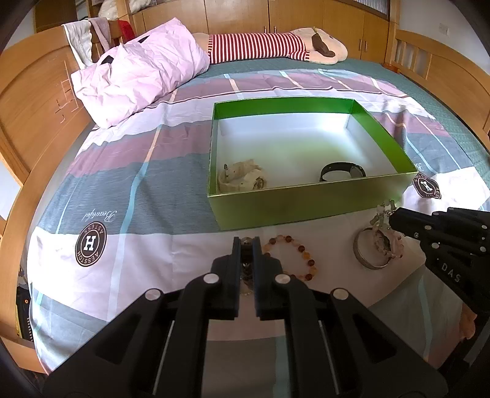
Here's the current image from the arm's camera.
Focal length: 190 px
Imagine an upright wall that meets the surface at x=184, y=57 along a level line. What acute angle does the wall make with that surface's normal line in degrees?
54

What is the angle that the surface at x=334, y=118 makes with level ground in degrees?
86

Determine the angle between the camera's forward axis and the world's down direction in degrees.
36

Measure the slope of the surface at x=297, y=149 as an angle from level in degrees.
1

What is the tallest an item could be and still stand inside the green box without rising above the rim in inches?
2.7

